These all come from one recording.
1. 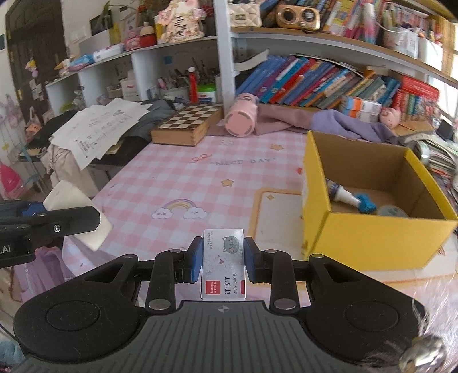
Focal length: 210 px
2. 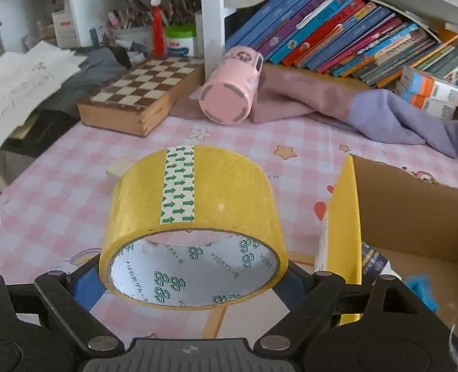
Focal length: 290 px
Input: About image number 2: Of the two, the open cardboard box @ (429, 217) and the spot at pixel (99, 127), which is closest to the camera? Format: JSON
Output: {"value": "open cardboard box @ (429, 217)"}
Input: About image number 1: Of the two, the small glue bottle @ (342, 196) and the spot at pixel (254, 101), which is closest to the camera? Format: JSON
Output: {"value": "small glue bottle @ (342, 196)"}
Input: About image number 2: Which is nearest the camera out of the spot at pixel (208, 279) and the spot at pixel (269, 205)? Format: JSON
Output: {"value": "spot at pixel (269, 205)"}
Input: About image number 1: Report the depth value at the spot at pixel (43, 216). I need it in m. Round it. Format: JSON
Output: {"value_m": 0.10}
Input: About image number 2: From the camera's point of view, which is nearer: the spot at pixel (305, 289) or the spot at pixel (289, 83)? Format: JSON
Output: {"value": "spot at pixel (305, 289)"}
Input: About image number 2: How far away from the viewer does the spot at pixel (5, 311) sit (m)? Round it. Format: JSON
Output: {"value_m": 0.05}
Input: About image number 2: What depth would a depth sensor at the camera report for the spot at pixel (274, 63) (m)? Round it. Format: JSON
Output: {"value_m": 0.63}
